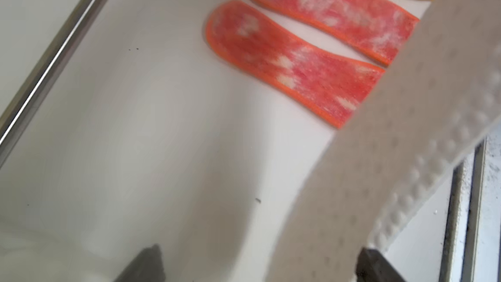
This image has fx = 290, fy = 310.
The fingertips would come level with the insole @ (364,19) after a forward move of 24.5 centimeters.
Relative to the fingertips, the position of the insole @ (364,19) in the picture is higher.
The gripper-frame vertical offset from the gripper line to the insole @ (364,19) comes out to 1.9 centimeters up.
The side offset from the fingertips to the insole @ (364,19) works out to 10.9 centimeters right.
